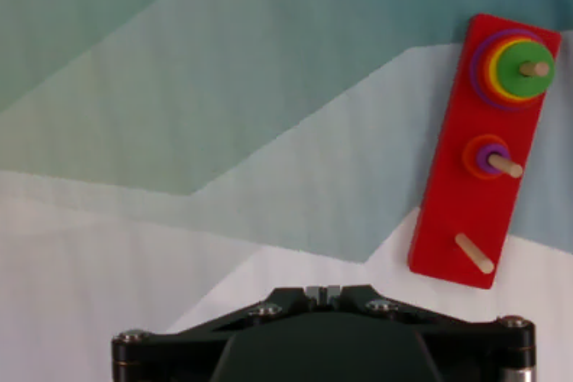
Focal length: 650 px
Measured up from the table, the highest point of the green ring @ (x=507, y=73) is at 4.8 cm.
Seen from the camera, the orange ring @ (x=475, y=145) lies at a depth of 42.8 cm.
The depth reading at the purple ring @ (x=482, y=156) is 41.4 cm.
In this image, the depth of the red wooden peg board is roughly 43.8 cm.
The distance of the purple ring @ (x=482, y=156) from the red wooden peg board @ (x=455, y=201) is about 4.1 cm.
